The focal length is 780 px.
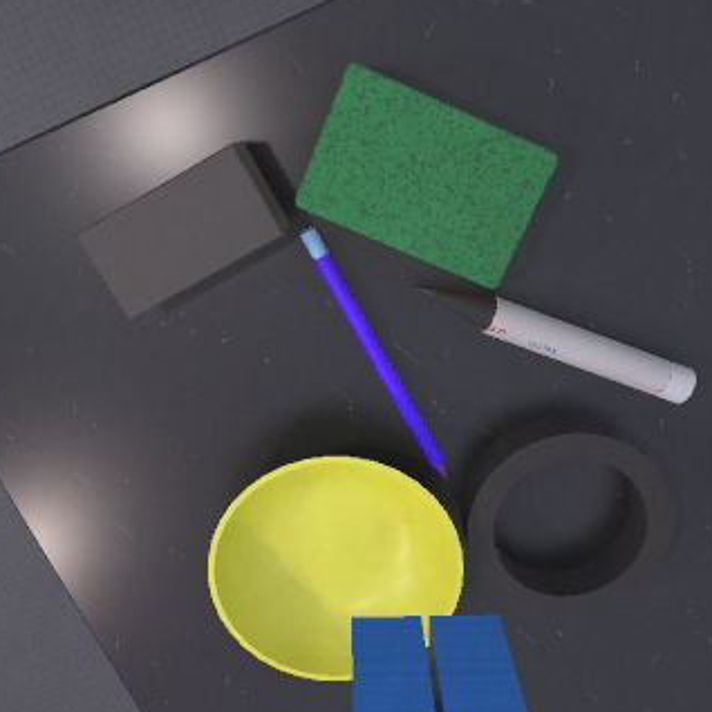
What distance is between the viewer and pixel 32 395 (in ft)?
1.265

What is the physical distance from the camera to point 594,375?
38.9 centimetres

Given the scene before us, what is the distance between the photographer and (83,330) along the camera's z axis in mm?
377

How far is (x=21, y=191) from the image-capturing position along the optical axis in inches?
14.09

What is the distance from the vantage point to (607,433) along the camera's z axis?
37.9 cm

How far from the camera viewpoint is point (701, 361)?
0.388m

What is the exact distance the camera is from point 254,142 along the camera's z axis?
354mm

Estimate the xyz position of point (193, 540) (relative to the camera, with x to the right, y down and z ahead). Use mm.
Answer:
(-86, 97, 410)

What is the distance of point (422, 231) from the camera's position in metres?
0.327

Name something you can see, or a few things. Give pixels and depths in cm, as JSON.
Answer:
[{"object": "bowl", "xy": [330, 560], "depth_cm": 41.1}, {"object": "pen", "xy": [372, 348], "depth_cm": 37.5}, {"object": "marker", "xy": [569, 343], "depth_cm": 36.5}, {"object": "box", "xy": [184, 229], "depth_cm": 32.6}, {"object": "sponge", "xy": [424, 178], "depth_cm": 32.1}]
